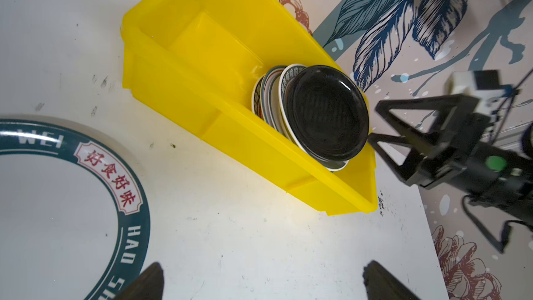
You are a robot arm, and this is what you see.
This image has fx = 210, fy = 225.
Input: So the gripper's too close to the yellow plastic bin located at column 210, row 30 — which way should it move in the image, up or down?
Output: down
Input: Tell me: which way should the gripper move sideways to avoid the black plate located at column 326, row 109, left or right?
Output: left
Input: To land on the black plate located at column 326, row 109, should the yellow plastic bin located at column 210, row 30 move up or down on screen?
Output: down
